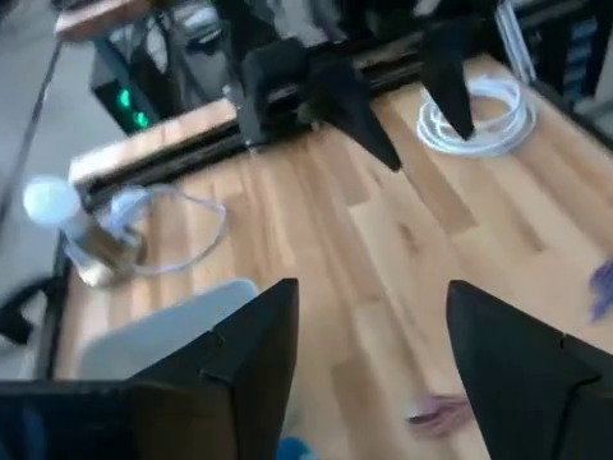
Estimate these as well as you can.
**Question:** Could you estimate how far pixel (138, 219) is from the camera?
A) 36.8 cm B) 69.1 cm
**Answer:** B

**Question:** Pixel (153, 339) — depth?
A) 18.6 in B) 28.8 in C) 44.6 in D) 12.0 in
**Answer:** A

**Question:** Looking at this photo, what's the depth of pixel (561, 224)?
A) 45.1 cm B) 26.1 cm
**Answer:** A

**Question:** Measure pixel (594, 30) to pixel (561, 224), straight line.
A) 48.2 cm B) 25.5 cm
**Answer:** A

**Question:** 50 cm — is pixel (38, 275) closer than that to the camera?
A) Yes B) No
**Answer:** B

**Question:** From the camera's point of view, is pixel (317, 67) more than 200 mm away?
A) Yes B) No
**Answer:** A

